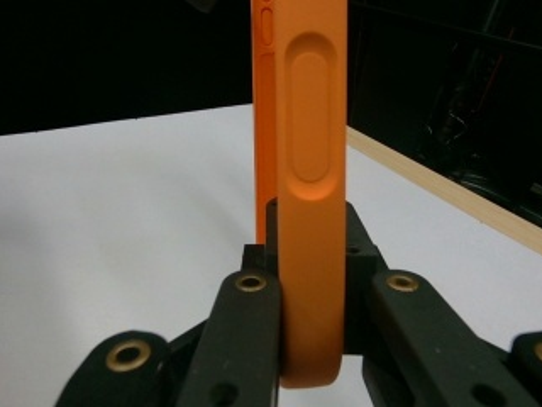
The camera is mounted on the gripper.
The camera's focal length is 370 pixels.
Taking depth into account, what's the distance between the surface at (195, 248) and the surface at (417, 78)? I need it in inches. 60.1 in
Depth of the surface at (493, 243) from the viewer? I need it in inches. 14.7 in
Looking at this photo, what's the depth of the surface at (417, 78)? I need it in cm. 155.6 cm
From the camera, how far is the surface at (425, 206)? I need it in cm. 42.0 cm
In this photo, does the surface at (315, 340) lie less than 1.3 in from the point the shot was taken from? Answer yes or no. No
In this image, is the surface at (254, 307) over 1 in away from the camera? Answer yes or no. Yes
